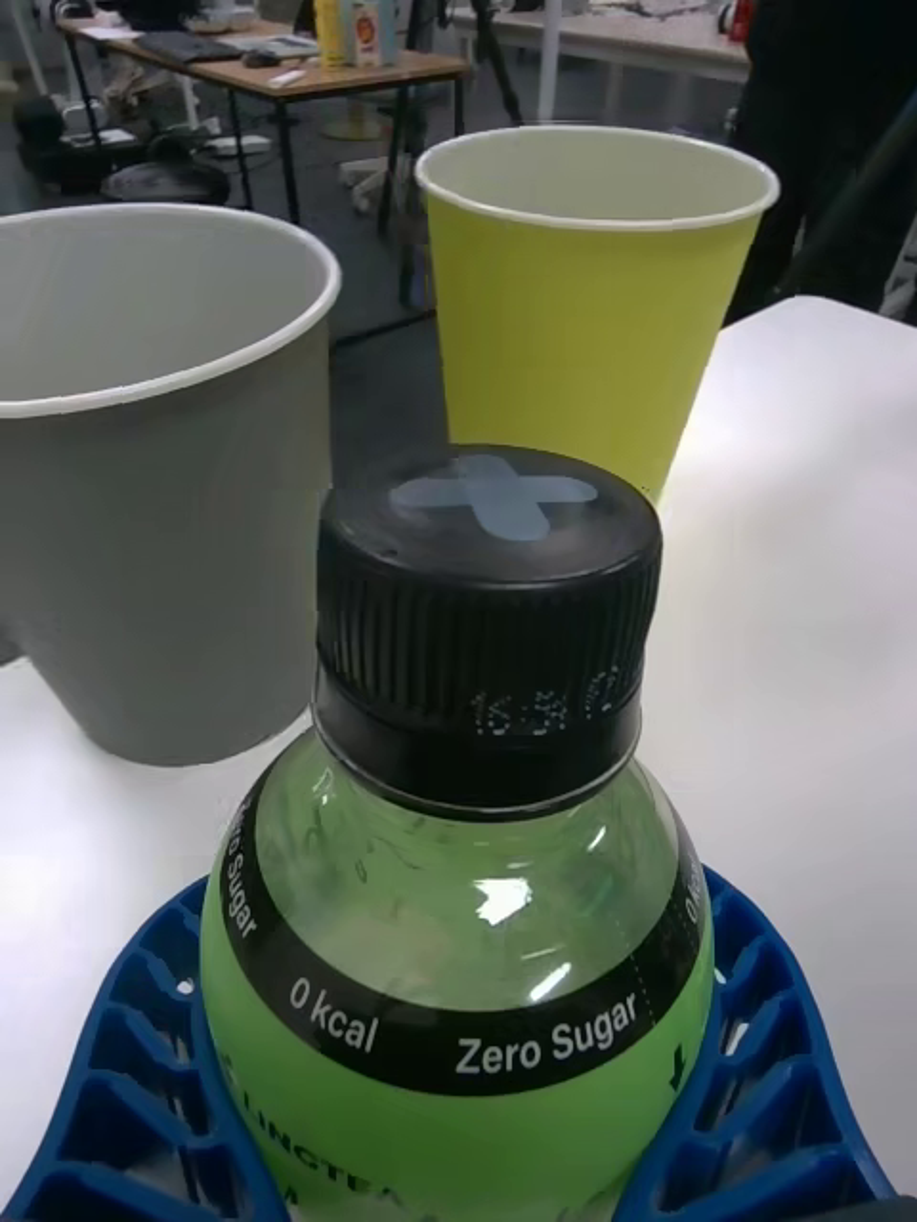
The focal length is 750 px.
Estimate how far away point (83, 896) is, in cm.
35.5
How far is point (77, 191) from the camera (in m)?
3.354
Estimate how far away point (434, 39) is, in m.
2.715
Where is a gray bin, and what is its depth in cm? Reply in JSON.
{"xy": [146, 478], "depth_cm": 26.7}
